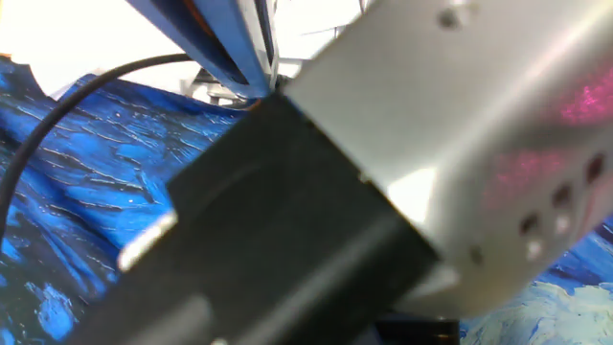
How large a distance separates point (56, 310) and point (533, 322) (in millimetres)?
458

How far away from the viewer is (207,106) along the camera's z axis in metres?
0.394

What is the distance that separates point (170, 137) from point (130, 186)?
5.8cm

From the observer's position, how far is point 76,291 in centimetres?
40.4

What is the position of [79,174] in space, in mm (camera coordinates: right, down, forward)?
(-212, 6, 401)

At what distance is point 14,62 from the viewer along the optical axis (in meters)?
0.389

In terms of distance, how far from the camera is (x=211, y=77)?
1.271ft

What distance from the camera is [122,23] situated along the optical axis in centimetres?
38.0

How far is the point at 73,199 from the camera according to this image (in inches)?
15.63

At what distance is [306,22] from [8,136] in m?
0.287

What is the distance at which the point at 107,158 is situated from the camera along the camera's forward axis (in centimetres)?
40.2

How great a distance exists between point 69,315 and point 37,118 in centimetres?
18.5

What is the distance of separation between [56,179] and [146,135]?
0.294 feet

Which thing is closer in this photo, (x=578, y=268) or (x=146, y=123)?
(x=146, y=123)

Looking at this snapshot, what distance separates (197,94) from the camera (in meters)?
0.396

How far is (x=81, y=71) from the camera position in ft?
1.211

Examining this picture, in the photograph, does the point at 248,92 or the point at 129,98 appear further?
the point at 129,98

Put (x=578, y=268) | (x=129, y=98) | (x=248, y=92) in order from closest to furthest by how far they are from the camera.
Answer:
(x=248, y=92) → (x=129, y=98) → (x=578, y=268)

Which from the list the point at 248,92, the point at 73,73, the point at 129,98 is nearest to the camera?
the point at 248,92

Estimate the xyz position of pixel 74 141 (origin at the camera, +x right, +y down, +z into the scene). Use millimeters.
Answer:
(-216, -25, 400)

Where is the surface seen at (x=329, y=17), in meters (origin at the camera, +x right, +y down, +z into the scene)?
(0.019, -0.140, 0.404)

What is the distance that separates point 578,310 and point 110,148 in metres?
0.479

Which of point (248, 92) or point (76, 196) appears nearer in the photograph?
point (248, 92)
